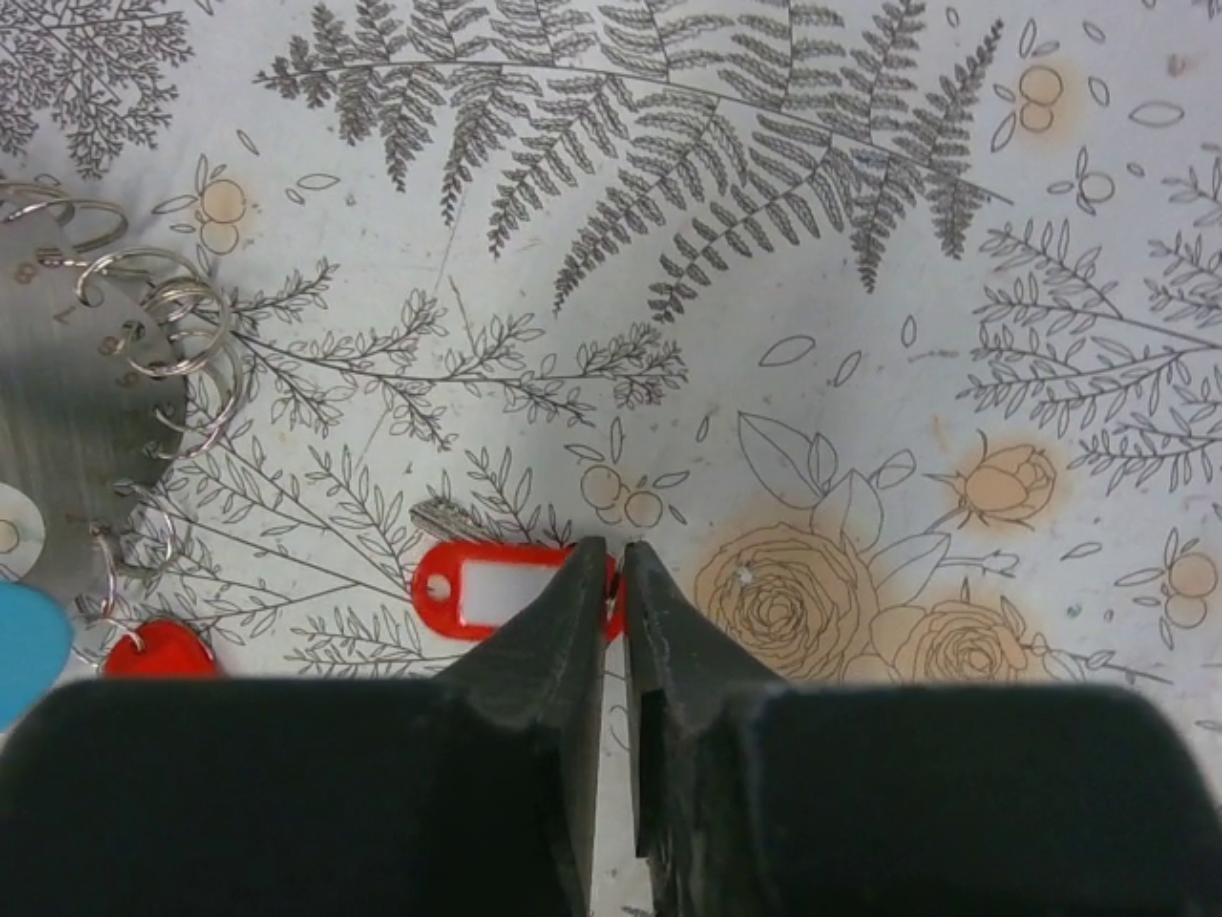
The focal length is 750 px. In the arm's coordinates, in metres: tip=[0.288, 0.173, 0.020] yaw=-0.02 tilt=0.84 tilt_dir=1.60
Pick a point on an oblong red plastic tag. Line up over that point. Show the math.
Oblong red plastic tag: pixel (468, 583)
Spot straight below the gripper: (619, 549)
Offset right in the image ≈ -0.032 m
Offset up in the image ≈ -0.007 m
Image right, in the arm's axes = (cos(yaw), sin(yaw)) = (cos(-0.02), sin(-0.02)) = (1.000, -0.020)
Image up, in the arm's axes = (-sin(yaw), cos(yaw)) = (0.020, 1.000)
Move = offset right × image right + offset up × image up = -0.032 × (1.000, -0.020) + (-0.007) × (0.020, 1.000) = (-0.032, -0.006) m
Target = tip + move = (0.288, 0.173) + (-0.032, -0.006) = (0.256, 0.167) m
Distance to move = √((-0.032)² + (-0.006)²) = 0.033 m
Lined up already (within 0.02 m)? 0.033 ≥ 0.02, so no
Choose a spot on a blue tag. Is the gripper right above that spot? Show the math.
Blue tag: pixel (35, 629)
Spot straight below the gripper: (619, 549)
Offset right in the image ≈ -0.119 m
Offset up in the image ≈ -0.013 m
Image right, in the arm's axes = (cos(yaw), sin(yaw)) = (cos(-0.02), sin(-0.02)) = (1.000, -0.020)
Image up, in the arm's axes = (-sin(yaw), cos(yaw)) = (0.020, 1.000)
Move = offset right × image right + offset up × image up = -0.119 × (1.000, -0.020) + (-0.013) × (0.020, 1.000) = (-0.119, -0.011) m
Target = tip + move = (0.288, 0.173) + (-0.119, -0.011) = (0.169, 0.162) m
Distance to move = √((-0.119)² + (-0.011)²) = 0.120 m
Lined up (within 0.02 m)? 0.120 ≥ 0.02, so no
